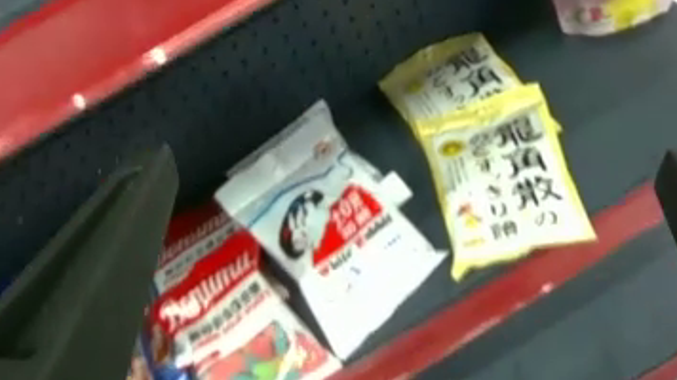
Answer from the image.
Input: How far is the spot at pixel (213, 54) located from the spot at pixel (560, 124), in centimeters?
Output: 36.6 centimeters or so.
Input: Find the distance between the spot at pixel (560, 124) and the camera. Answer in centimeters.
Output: About 64.3 centimeters from the camera.
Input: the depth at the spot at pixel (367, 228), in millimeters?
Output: Close to 606 millimeters.
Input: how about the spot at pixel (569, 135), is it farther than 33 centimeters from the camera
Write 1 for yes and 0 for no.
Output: 1
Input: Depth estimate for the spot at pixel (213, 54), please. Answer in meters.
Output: 0.658 meters or so.
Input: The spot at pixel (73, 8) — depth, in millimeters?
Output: About 256 millimeters.
